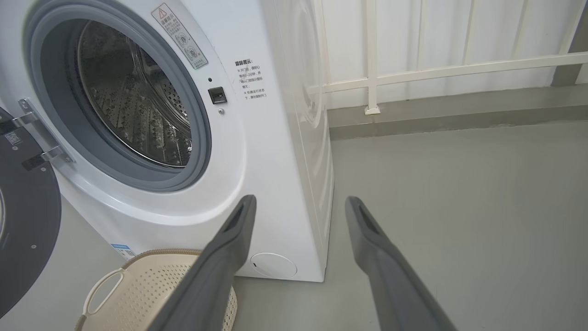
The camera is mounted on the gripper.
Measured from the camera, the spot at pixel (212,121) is 33.6 cm away.
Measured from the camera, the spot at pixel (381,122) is 95.6 cm away.
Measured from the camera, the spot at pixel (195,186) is 42.4 cm away.
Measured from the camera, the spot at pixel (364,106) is 107.7 cm away.
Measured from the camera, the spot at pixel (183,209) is 46.8 cm away.
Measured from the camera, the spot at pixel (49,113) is 38.7 cm away.
